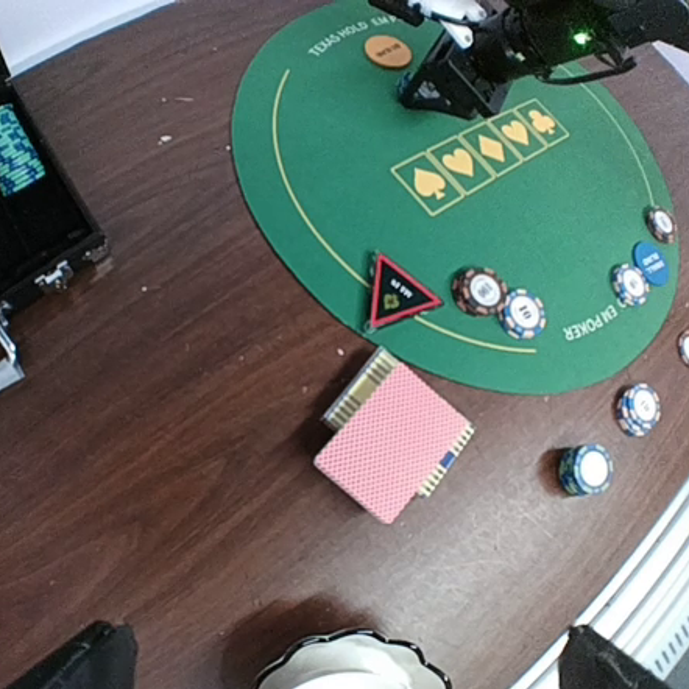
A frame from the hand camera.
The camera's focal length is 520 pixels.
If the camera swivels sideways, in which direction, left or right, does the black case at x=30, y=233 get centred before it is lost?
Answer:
left
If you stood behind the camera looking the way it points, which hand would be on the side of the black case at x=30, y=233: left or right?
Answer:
left
